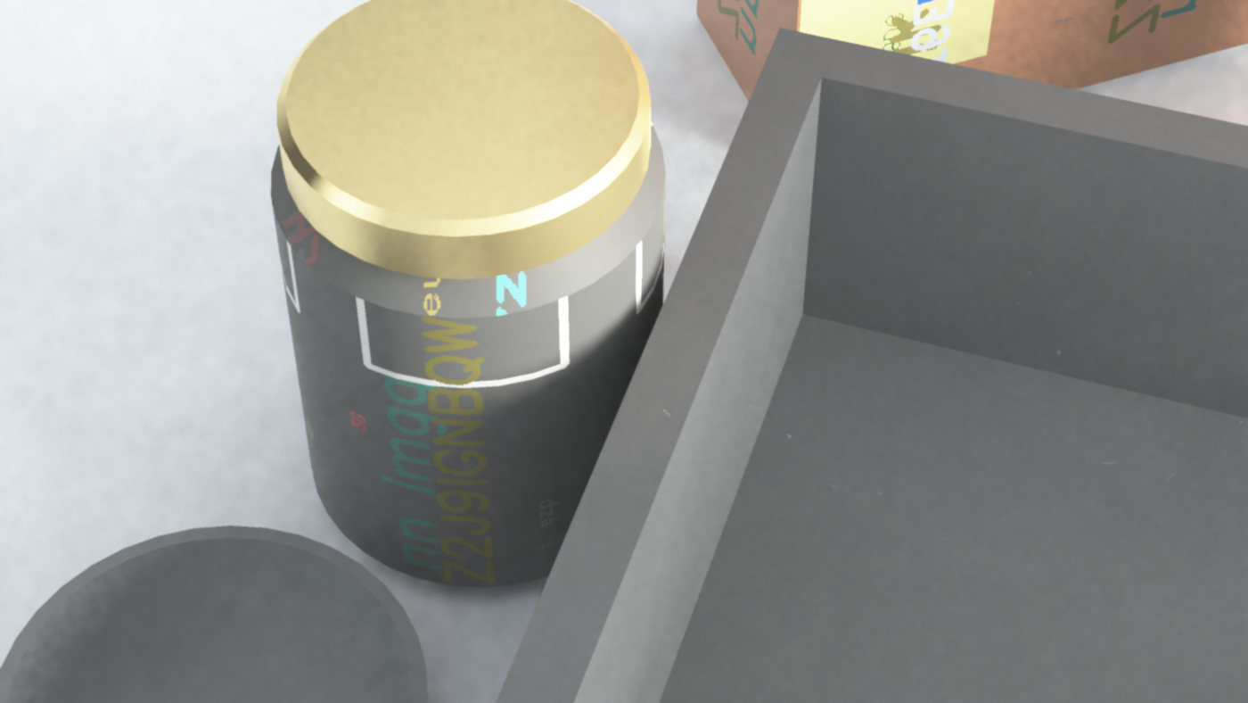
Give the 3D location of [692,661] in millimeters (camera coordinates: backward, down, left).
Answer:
(-499, 62, -14)

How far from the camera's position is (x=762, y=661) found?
0.499 m

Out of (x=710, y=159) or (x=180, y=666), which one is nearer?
(x=180, y=666)

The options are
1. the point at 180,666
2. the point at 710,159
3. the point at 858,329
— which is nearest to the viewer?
the point at 180,666

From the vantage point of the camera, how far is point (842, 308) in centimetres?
55.6

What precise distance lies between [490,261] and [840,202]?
0.383 feet

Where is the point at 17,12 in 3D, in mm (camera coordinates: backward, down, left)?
(-635, -87, 155)

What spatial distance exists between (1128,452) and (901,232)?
6.8cm

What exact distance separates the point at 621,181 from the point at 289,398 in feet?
0.434

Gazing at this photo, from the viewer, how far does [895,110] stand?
0.508 m

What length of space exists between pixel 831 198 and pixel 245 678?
0.159 metres

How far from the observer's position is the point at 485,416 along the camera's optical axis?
1.531ft

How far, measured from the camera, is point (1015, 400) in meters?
0.544

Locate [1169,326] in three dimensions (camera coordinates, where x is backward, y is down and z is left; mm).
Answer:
(-528, -5, -116)

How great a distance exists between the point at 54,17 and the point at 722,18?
6.73 inches

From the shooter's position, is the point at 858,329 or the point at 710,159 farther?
the point at 710,159

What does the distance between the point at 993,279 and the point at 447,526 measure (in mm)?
132

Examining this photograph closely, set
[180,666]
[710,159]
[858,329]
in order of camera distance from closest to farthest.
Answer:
[180,666] → [858,329] → [710,159]

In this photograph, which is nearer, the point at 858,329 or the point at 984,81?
the point at 984,81

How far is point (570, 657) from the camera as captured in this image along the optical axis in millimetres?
413

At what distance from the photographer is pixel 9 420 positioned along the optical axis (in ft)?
1.786

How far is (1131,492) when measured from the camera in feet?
1.731

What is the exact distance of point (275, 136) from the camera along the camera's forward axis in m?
0.604
